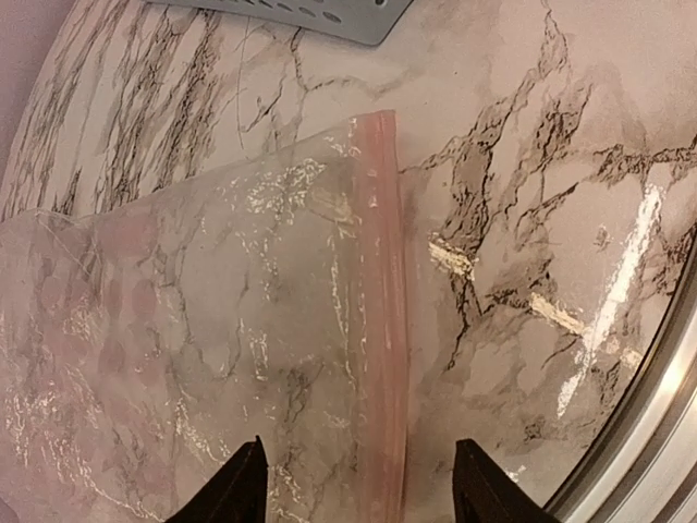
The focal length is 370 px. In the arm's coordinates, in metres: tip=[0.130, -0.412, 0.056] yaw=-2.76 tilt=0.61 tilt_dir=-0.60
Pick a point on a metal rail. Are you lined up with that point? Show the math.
Metal rail: at (653, 437)
Where the gripper would land if lowered vertically: (402, 411)
Gap right in the picture ≈ 0.102 m
Gap up in the picture ≈ -0.012 m
Picture right, in the arm's axes = (cos(yaw), sin(yaw)) = (cos(-2.76), sin(-2.76)) = (-0.928, -0.372)
Picture up, in the arm's axes = (-sin(yaw), cos(yaw)) = (0.372, -0.928)
Move = gap right × picture right + gap up × picture up = 0.102 × (-0.928, -0.372) + (-0.012) × (0.372, -0.928) = (-0.099, -0.027) m
Goal = tip + move = (0.130, -0.412) + (-0.099, -0.027) = (0.031, -0.439) m
Distance to move = √((-0.099)² + (-0.027)²) = 0.103 m
Lined up (within 0.02 m)? 0.103 ≥ 0.02, so no
